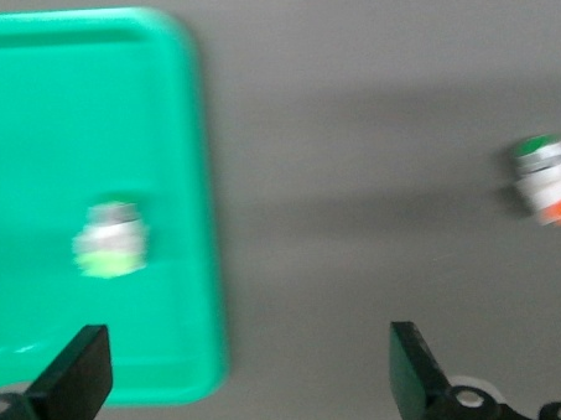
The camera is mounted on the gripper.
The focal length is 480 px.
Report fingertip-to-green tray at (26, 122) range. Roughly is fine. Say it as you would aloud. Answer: Two hundred ninety-nine millimetres
